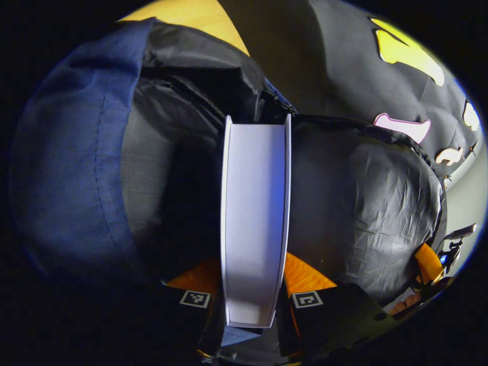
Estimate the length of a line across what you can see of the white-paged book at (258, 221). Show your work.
Actual size ≈ 3.8 cm
Edges: (221, 220), (289, 222)
Size in pixels = √((289 - 221)² + (222 - 220)²) = 68 px
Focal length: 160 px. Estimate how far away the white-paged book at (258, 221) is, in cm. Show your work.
Distance from the camera = focal length · actual size / size in pixels = 160 · 3.8 / 68 = 8.9 cm
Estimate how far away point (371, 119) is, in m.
0.36
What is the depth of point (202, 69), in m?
0.08
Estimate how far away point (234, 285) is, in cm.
8.5
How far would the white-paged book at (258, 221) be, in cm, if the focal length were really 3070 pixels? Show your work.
Distance from the camera = focal length · actual size / size in pixels = 3070 · 3.8 / 68 = 171.6 cm
